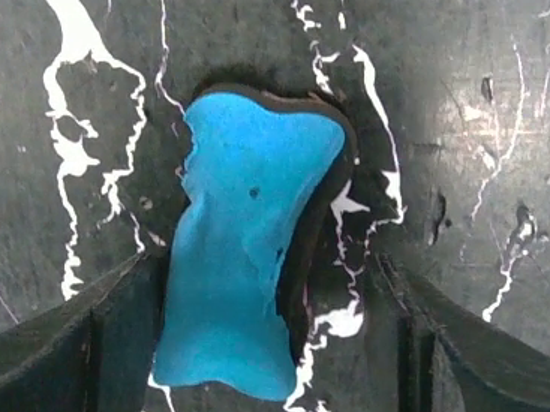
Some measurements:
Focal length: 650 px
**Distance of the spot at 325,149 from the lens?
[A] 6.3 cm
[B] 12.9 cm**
[B]

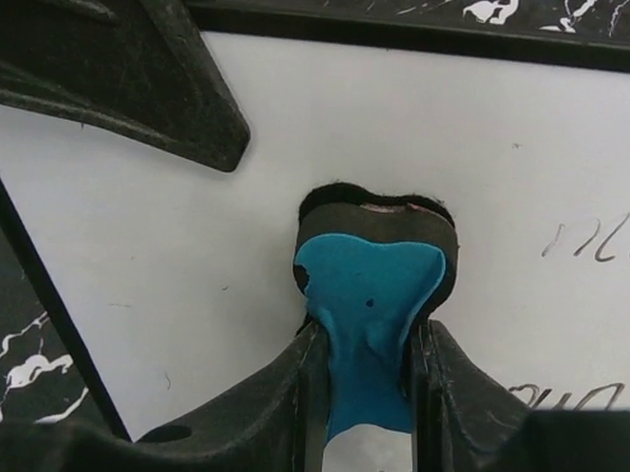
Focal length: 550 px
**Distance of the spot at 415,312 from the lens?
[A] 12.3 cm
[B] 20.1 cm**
[A]

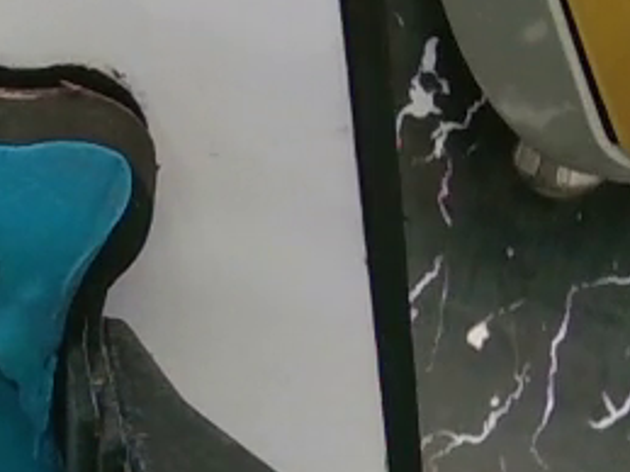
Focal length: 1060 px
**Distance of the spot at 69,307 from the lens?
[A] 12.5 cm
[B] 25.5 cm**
[A]

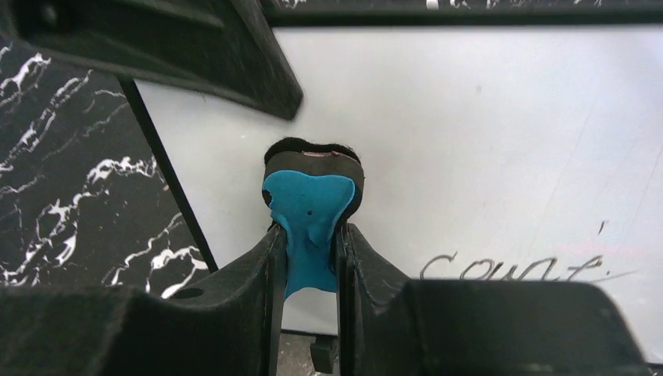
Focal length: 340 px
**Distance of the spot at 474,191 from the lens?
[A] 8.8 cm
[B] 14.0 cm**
[B]

